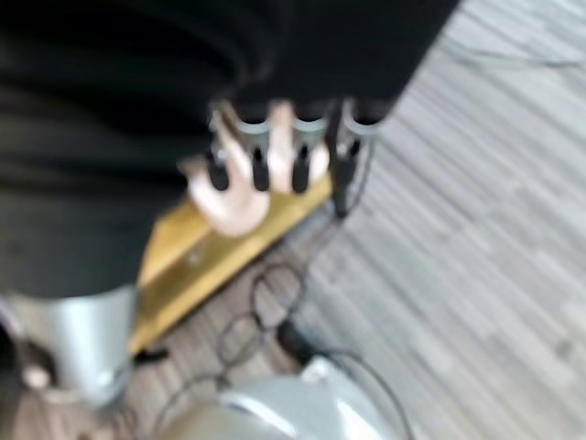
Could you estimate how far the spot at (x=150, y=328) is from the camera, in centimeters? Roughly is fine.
roughly 52 centimetres
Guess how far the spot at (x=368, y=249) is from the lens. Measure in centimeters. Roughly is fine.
roughly 56 centimetres
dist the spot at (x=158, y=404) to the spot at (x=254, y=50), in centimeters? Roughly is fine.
roughly 71 centimetres
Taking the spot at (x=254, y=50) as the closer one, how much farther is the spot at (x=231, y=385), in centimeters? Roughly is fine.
roughly 48 centimetres
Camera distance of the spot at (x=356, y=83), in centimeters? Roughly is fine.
roughly 8 centimetres
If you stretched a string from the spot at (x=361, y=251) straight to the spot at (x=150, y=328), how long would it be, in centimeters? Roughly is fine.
roughly 43 centimetres
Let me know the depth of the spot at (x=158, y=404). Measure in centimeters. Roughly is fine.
roughly 58 centimetres
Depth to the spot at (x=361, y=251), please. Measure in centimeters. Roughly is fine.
roughly 56 centimetres
